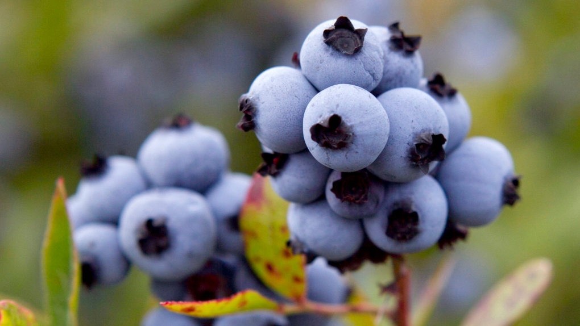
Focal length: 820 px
Find which of the blueberry at (168, 233) and the blueberry cluster at (372, 146) lies farther from the camera. the blueberry
Give the depth of the red-tinged leaf at (270, 241) relative to the camera. No need to be exact. 10 centimeters
the depth at the point at (96, 223)? No need to be exact. 10 centimeters
Tell me the distance from the camera to the blueberry calyx at (331, 133). No need to be exact. 7 centimeters
Depth to the point at (406, 126), please. No need to be exact. 8 centimeters
